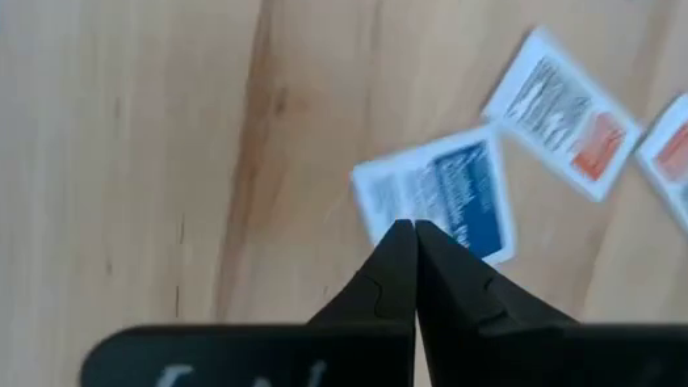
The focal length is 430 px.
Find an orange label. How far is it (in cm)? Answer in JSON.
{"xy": [605, 137], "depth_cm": 15.2}
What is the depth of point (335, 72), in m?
0.117
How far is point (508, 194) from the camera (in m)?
0.144
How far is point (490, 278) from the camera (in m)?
0.073
